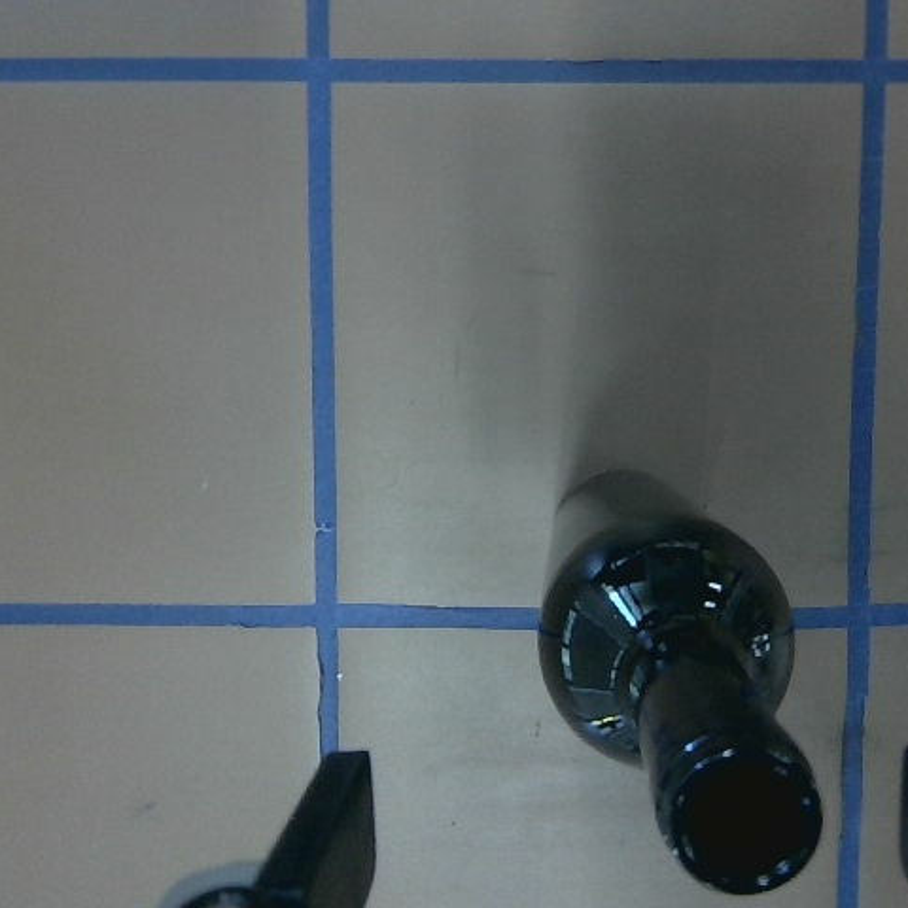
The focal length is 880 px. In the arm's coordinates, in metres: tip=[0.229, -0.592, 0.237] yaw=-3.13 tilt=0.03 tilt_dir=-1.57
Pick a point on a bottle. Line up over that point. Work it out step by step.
Bottle: at (664, 634)
Going straight down, the gripper lands at: (627, 751)
Offset right in the image ≈ 0.013 m
Offset up in the image ≈ 0.008 m
Image right, in the arm's axes = (cos(yaw), sin(yaw)) = (cos(-3.13), sin(-3.13)) = (-1.000, -0.012)
Image up, in the arm's axes = (-sin(yaw), cos(yaw)) = (0.012, -1.000)
Move = offset right × image right + offset up × image up = 0.013 × (-1.000, -0.012) + 0.008 × (0.012, -1.000) = (-0.013, -0.008) m
Goal = tip + move = (0.229, -0.592) + (-0.013, -0.008) = (0.216, -0.600) m
Distance to move = √((-0.013)² + (-0.008)²) = 0.015 m
Lined up before moving (within 0.02 m)? 0.015 < 0.02, so yes
